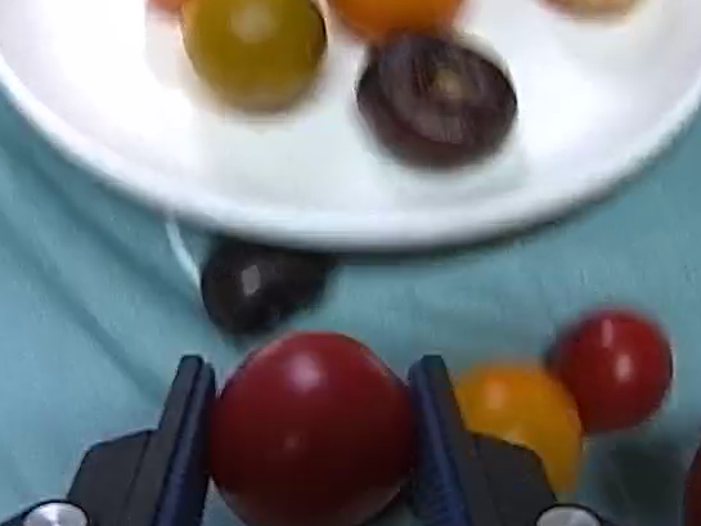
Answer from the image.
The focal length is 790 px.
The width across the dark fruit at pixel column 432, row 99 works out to 42 mm.
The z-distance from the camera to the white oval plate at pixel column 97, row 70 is 232 mm.
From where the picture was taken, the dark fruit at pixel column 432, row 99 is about 207 mm away.
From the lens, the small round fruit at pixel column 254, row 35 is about 206 mm away.
